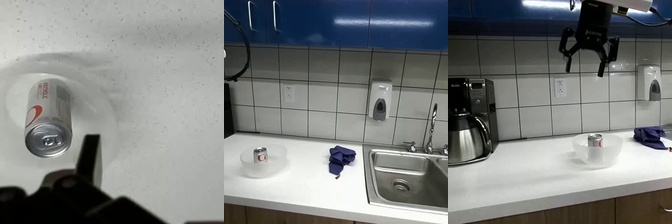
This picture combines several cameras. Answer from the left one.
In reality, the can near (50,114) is 53 mm wide.
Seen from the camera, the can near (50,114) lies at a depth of 412 mm.
